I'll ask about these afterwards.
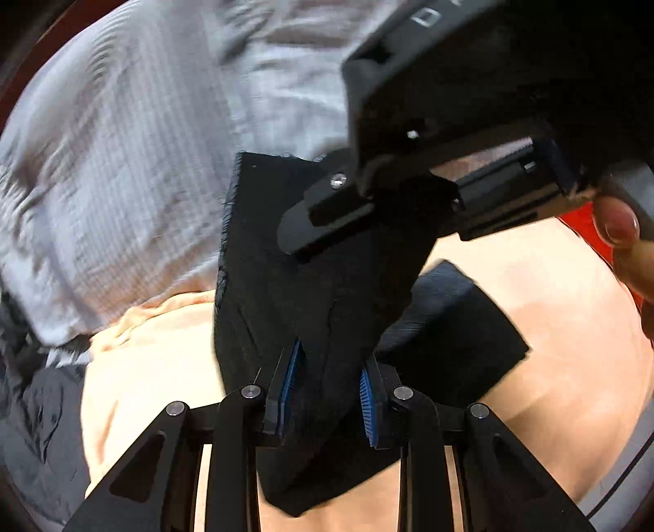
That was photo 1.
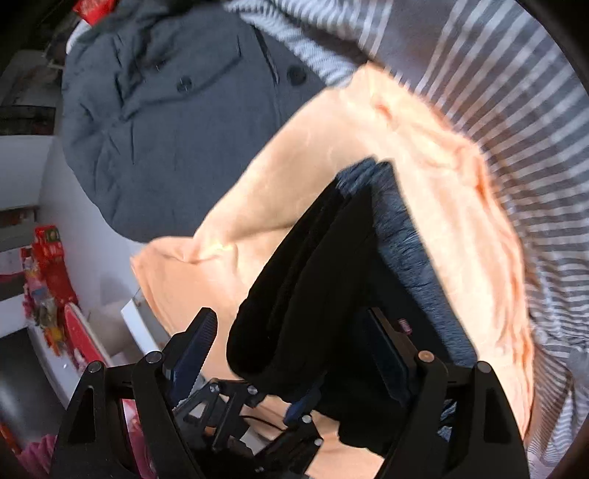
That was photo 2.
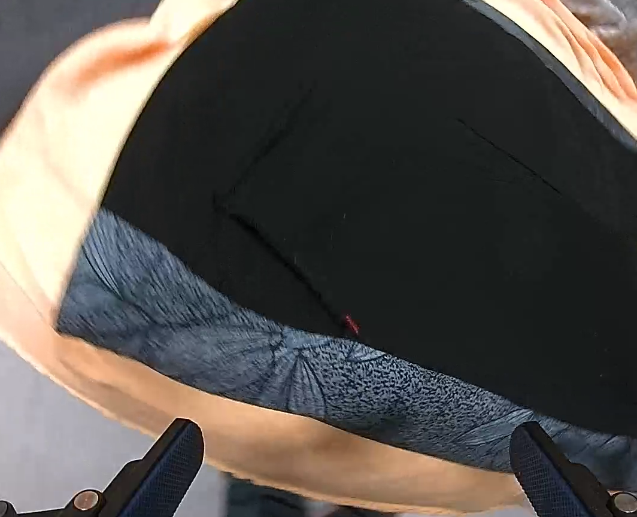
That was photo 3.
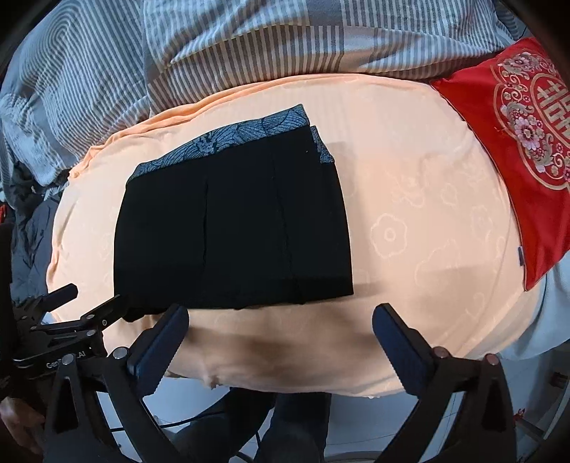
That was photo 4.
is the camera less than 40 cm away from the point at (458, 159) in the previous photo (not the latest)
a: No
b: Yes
b
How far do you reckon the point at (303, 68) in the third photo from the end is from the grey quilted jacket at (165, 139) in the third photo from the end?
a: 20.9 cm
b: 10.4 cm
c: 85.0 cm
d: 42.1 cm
a
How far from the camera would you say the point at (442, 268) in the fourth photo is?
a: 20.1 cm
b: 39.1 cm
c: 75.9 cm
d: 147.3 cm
a
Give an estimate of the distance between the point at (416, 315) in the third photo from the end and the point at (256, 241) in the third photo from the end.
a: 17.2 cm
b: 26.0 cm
a
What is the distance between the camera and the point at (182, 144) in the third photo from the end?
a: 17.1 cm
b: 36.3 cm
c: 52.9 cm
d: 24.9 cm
d
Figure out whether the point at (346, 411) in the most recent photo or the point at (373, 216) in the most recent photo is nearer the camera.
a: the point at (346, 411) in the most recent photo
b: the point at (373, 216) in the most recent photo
b
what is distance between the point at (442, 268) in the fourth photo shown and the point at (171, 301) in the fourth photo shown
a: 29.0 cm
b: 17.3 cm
a
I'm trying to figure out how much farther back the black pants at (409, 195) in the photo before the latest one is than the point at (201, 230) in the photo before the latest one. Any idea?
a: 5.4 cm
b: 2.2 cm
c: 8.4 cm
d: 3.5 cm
d
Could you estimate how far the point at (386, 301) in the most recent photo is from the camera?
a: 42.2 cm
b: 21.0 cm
b
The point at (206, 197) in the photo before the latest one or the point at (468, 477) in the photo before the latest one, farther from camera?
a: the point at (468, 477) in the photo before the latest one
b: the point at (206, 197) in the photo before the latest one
a
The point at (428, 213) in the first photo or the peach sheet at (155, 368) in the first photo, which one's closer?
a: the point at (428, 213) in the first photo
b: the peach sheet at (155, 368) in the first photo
a
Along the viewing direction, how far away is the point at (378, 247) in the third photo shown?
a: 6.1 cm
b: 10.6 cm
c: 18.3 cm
c
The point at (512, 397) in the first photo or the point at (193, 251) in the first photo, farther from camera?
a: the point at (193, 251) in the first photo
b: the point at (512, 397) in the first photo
a
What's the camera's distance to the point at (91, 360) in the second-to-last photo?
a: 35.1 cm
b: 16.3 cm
b
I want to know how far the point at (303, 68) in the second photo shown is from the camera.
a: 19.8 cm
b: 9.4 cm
a
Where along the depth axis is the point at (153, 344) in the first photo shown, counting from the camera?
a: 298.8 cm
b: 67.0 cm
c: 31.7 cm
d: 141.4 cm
c
